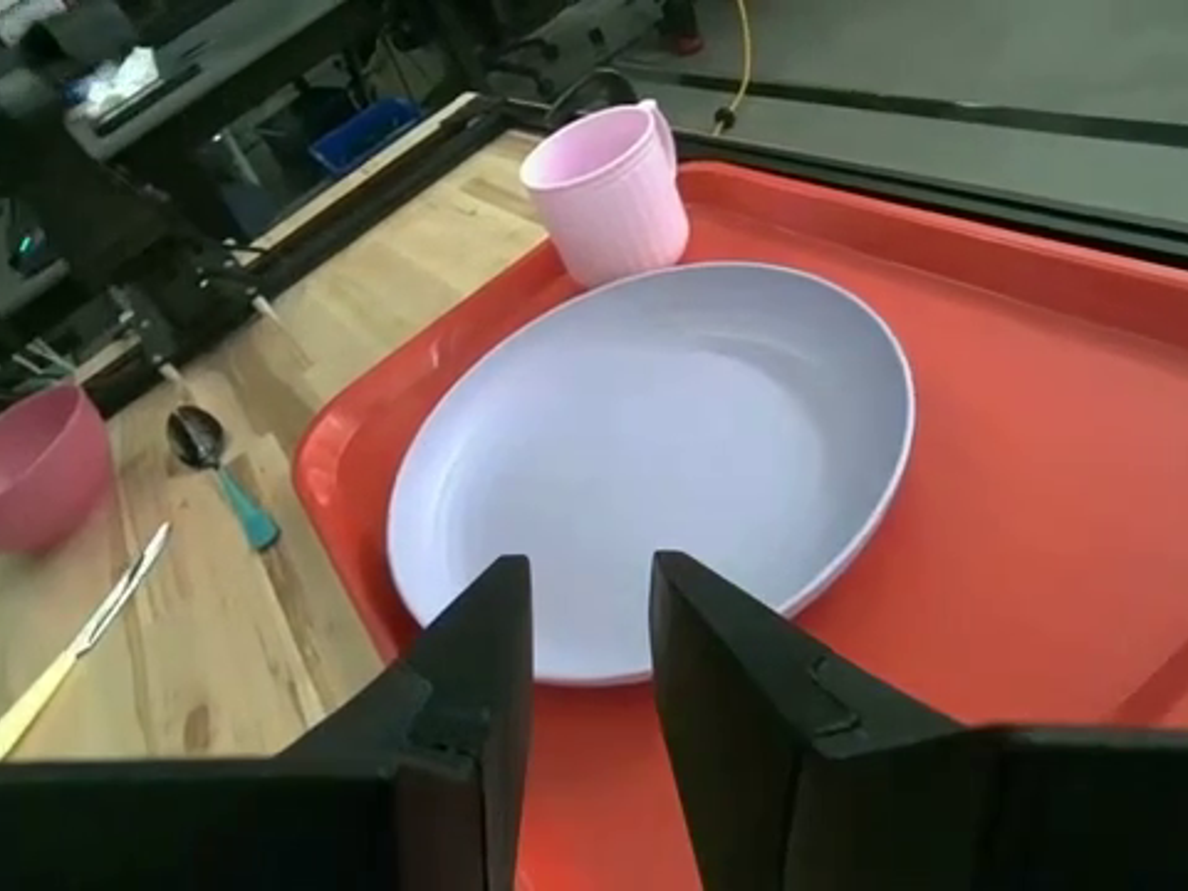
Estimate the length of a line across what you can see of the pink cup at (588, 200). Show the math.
Physical span ≈ 8.5 cm
Opposite edges: (538, 214), (676, 176)
Span in pixels = sqrt((676 - 538)^2 + (214 - 176)^2) = 143 px
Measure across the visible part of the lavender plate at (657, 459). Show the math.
Physical span ≈ 24.4 cm
Opposite edges: (392, 578), (908, 362)
Span in pixels = sqrt((908 - 392)^2 + (578 - 362)^2) = 559 px
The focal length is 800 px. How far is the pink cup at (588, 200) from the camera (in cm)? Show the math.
Depth = focal length * physical span / span in pixels = 800 * 8.5 / 143 = 47.6 cm
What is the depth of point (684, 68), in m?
3.064
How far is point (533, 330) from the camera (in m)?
0.466
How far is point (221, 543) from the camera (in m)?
0.527
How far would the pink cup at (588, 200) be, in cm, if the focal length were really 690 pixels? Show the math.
Depth = focal length * physical span / span in pixels = 690 * 8.5 / 143 = 41.0 cm
